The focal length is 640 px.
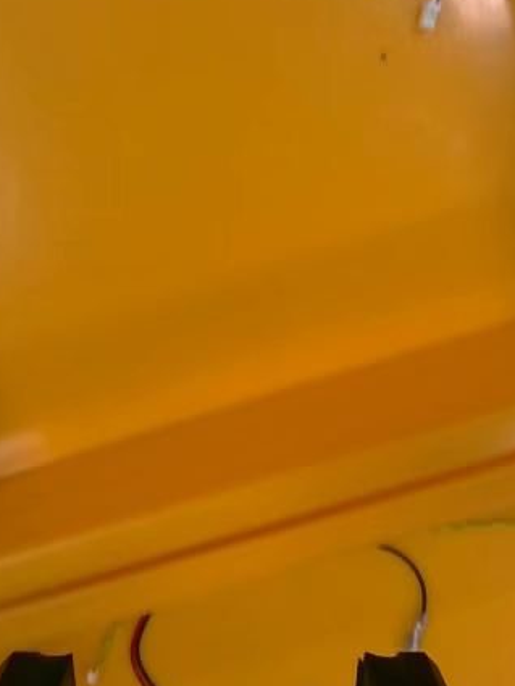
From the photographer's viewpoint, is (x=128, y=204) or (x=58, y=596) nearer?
(x=58, y=596)

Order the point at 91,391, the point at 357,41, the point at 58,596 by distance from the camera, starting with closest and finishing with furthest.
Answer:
1. the point at 58,596
2. the point at 357,41
3. the point at 91,391

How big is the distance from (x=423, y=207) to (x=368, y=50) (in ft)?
0.197

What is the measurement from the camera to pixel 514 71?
239 millimetres

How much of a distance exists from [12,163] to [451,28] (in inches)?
6.55

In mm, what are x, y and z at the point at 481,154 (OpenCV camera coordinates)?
(84, -71, 245)

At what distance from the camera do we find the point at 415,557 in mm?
281

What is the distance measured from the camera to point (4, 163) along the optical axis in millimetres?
232

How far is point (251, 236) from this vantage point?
24.5 centimetres

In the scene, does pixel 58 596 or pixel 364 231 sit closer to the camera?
pixel 58 596

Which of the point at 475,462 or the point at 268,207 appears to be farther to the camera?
the point at 268,207

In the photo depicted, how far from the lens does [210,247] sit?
0.803 ft

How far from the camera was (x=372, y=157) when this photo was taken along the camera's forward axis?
0.242 m

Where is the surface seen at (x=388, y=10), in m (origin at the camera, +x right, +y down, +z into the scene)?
(0.046, -0.118, 0.231)

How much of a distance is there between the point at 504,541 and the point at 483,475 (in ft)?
0.325

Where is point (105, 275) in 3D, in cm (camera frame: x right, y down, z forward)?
(-5.9, -2.6, 24.4)

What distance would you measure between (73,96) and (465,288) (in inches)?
6.51

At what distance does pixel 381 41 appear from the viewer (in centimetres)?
23.3

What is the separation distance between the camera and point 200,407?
25.9 cm

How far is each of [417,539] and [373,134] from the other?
6.67 inches

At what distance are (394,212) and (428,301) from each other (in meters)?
0.038

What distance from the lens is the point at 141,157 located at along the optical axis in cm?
23.5

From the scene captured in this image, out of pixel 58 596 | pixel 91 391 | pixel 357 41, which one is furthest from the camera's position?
pixel 91 391
